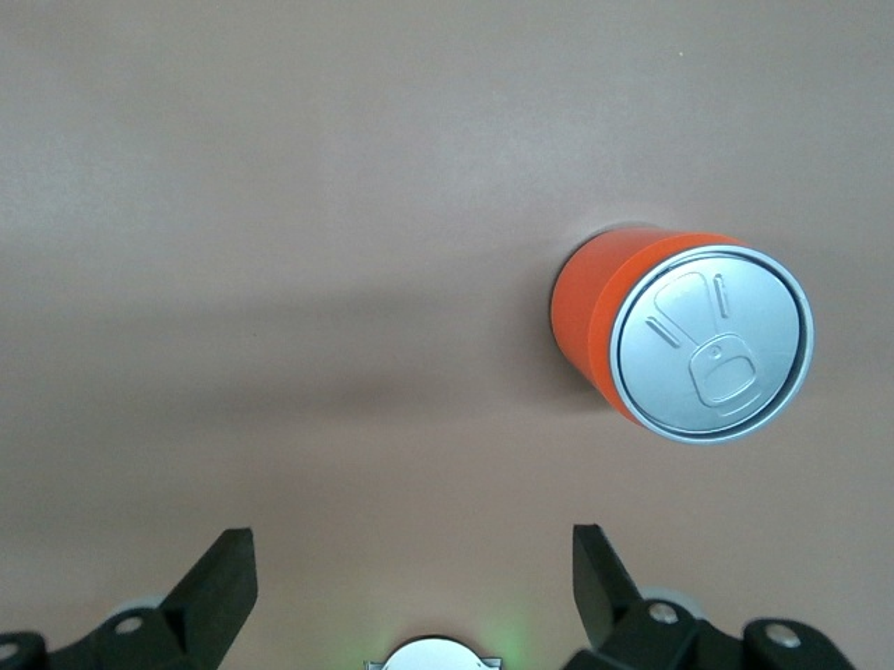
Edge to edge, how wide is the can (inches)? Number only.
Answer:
6.5
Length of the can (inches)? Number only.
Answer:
9.6
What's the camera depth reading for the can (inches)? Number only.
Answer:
16.7
